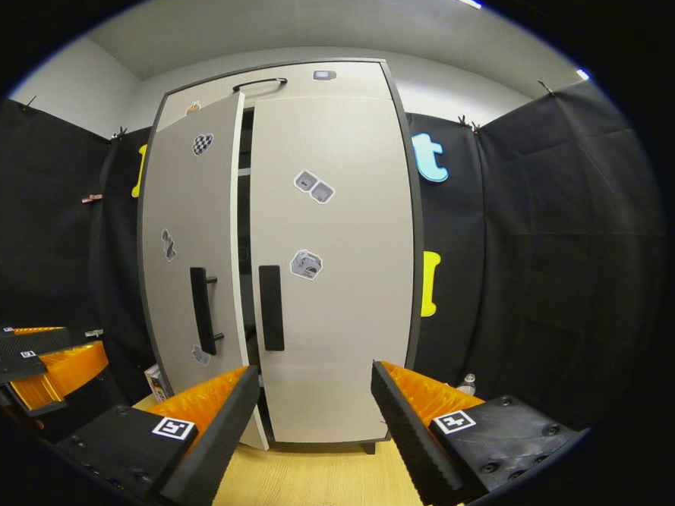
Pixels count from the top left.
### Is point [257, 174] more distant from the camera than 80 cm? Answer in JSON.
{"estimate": false}

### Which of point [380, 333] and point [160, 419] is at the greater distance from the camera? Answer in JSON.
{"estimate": "point [380, 333]"}

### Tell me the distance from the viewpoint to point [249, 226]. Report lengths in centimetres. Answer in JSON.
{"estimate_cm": 36.1}

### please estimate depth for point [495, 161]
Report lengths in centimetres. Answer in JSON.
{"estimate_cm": 94.3}

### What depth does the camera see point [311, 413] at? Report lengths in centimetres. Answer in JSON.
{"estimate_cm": 38.1}

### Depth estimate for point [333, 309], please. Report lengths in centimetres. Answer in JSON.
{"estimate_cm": 37.3}

